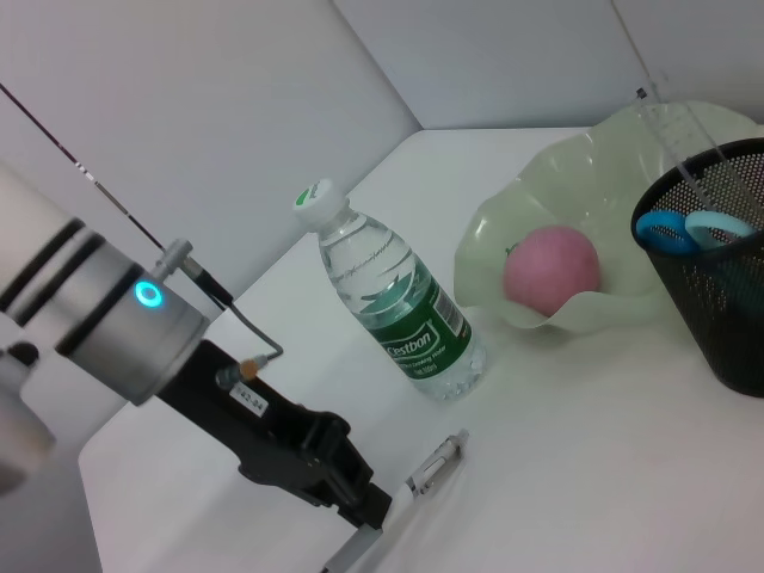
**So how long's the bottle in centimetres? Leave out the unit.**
18

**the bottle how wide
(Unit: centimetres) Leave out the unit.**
6

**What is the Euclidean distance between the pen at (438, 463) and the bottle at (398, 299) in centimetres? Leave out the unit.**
11

